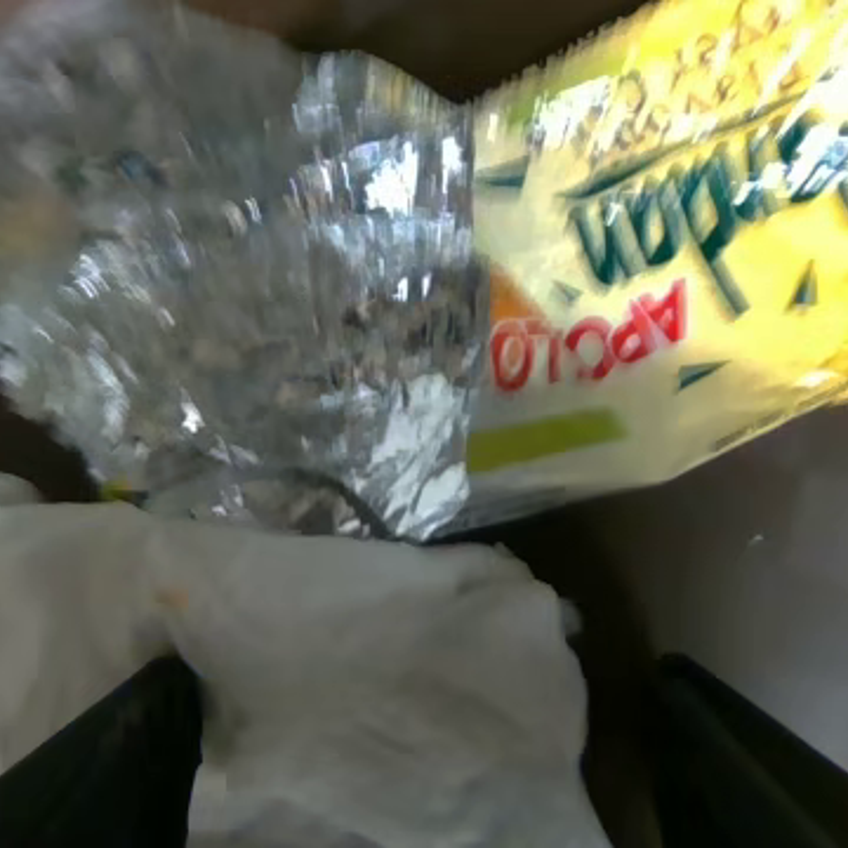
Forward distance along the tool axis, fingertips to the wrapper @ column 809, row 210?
2.4 cm
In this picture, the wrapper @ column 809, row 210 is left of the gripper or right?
right
